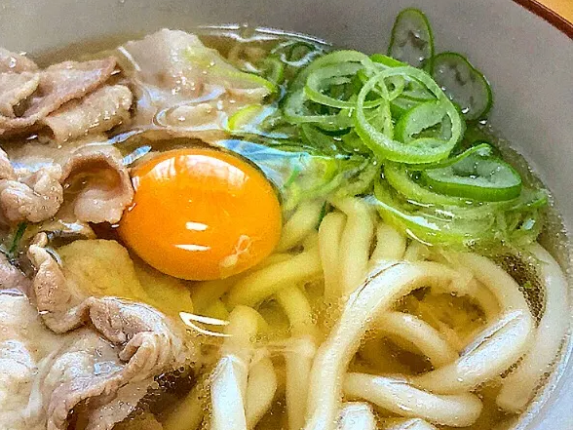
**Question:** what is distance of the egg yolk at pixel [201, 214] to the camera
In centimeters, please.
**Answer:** The egg yolk at pixel [201, 214] sits about 31.4 centimeters away.

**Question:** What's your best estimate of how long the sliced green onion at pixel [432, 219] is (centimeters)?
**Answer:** About 3.1 centimeters.

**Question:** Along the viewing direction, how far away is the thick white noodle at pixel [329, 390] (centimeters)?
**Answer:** That's 28.5 centimeters.

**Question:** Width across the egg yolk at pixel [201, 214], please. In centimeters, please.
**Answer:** I'd put it at 4.0 centimeters.

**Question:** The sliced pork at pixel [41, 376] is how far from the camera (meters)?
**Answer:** The depth is 0.273 meters.

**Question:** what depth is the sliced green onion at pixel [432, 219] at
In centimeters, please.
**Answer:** Approximately 31.8 centimeters.

